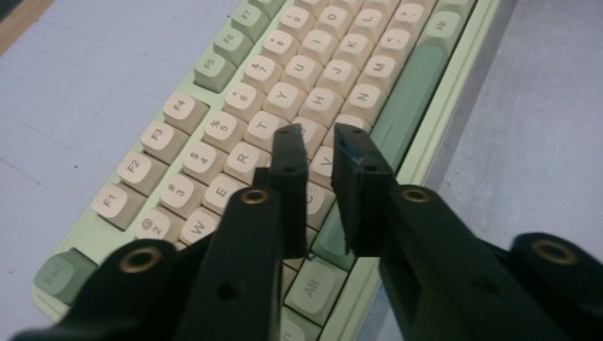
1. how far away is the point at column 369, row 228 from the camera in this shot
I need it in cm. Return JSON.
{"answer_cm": 8.6}
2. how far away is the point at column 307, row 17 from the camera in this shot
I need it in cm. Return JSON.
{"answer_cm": 17.1}
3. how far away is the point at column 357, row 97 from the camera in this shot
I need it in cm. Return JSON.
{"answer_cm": 14.8}
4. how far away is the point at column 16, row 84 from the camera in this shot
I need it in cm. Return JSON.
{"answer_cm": 26.2}
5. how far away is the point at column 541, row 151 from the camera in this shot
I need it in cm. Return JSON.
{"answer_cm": 14.8}
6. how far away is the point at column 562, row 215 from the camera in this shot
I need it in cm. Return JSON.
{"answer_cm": 13.5}
